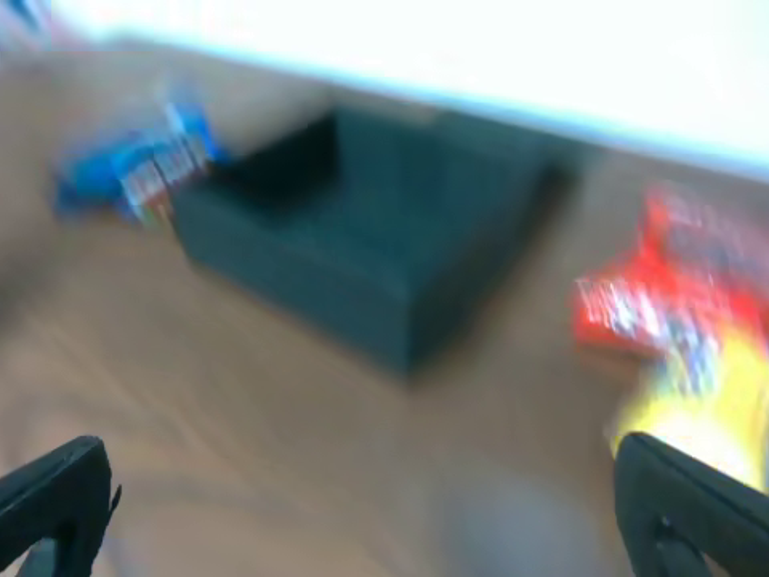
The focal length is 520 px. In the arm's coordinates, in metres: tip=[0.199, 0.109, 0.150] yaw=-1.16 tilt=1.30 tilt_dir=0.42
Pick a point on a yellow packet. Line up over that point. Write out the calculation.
Yellow packet: pixel (708, 401)
Going straight down, the gripper lands: below the image
Gap right in the image: about 0.155 m
Gap up in the image: about 0.095 m
Image right, in the arm's axes = (cos(yaw), sin(yaw)) = (cos(-1.16), sin(-1.16)) = (0.399, -0.917)
Image up, in the arm's axes = (-sin(yaw), cos(yaw)) = (0.917, 0.399)
Move = gap right * image right + gap up * image up = 0.155 * (0.399, -0.917) + 0.095 * (0.917, 0.399) = (0.149, -0.104) m
New position = tip + move = (0.199, 0.109) + (0.149, -0.104) = (0.348, 0.005) m
Distance to move = sqrt(0.149^2 + (-0.104)^2) = 0.182 m
Already lined up (within 0.02 m)? 0.182 >= 0.02, so no
